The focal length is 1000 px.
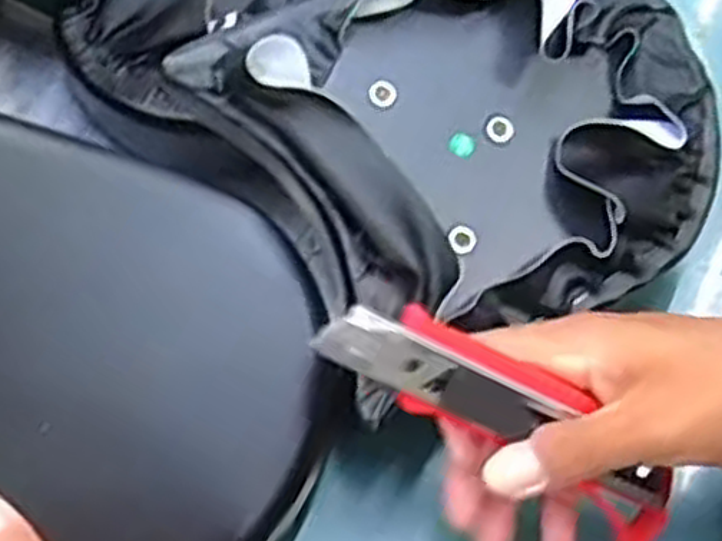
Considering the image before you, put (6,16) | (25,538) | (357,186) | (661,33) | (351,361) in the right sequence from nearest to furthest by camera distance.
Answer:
(25,538) < (351,361) < (357,186) < (661,33) < (6,16)

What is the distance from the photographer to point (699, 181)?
0.440 meters

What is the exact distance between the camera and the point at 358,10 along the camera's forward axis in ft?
1.364

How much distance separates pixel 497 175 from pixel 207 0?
6.68 inches

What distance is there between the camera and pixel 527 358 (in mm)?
344

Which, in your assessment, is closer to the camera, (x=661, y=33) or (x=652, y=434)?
(x=652, y=434)

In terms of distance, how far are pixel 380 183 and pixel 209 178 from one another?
0.136 metres

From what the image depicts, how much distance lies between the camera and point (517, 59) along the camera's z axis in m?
0.431

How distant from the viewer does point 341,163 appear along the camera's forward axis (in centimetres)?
39.1

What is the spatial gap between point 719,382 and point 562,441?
5.4 cm

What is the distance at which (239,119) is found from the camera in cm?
40.6

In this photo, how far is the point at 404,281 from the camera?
0.398 metres

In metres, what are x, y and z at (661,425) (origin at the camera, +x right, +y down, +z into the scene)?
(0.097, 0.050, 0.322)

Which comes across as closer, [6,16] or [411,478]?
[411,478]

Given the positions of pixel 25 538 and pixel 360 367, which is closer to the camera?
pixel 25 538

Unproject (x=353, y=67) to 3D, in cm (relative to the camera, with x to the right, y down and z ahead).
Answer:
(-0.3, -8.5, 41.7)

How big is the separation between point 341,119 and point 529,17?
10.4cm

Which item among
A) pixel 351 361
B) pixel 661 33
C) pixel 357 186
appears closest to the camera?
pixel 351 361

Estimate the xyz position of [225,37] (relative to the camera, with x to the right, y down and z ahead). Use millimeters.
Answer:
(-56, -96, 406)

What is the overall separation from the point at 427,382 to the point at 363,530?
11.8 centimetres

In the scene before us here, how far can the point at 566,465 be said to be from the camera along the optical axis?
32.7cm

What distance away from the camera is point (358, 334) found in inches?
12.48

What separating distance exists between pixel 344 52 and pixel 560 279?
0.132 meters
